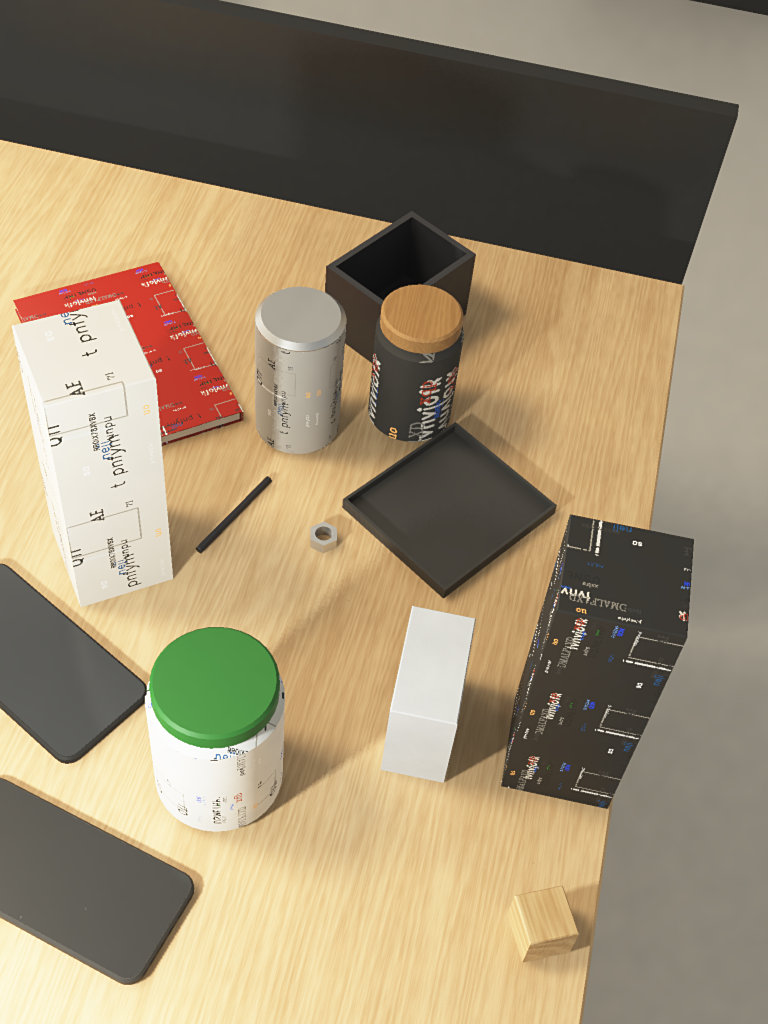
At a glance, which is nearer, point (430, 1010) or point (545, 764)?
point (430, 1010)

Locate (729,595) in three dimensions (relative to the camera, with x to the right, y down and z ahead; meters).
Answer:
(0.485, 0.117, 1.899)

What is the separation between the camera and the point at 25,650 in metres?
0.920

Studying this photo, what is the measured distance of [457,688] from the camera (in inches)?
33.25

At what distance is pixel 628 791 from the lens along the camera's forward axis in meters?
1.701

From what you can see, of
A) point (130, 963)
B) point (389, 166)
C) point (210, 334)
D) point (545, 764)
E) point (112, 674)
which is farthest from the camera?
point (389, 166)

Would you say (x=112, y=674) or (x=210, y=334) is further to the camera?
(x=210, y=334)

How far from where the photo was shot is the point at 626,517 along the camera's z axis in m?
1.041

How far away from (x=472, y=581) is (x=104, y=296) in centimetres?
40.1

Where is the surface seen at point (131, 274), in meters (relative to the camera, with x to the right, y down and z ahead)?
(-0.214, -0.202, 1.148)

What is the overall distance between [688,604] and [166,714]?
0.299 meters

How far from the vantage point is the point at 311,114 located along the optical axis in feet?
4.237

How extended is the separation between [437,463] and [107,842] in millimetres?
389

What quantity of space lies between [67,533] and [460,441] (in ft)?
1.095

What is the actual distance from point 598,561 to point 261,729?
0.216 meters

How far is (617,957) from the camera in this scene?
1570 millimetres

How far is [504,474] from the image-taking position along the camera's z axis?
105.4cm

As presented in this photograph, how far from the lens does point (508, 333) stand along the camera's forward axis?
115.4 cm

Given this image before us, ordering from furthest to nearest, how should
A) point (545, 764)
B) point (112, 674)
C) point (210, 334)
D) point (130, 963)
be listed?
1. point (210, 334)
2. point (112, 674)
3. point (545, 764)
4. point (130, 963)

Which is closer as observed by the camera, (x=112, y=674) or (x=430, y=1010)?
(x=430, y=1010)

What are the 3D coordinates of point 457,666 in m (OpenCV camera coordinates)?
(0.046, 0.098, 0.854)

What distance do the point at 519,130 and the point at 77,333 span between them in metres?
0.582

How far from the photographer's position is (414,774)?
89.0 cm
